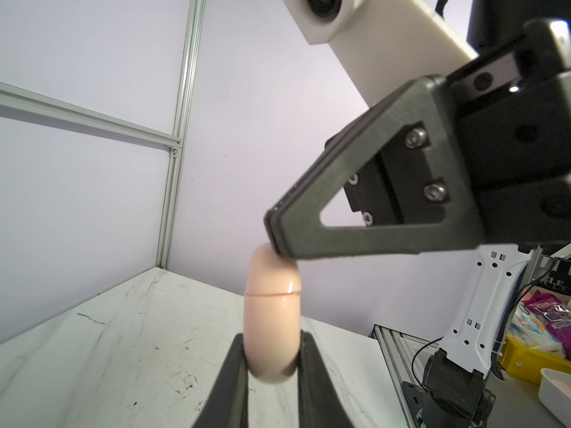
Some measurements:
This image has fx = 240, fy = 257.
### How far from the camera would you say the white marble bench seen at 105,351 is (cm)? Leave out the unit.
42.8

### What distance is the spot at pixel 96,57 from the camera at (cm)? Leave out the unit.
46.0

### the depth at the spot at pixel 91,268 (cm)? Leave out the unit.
56.2

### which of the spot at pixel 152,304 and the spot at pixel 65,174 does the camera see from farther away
spot at pixel 152,304

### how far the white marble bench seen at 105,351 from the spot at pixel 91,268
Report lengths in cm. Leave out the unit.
22.4

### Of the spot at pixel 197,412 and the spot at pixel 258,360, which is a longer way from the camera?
spot at pixel 197,412

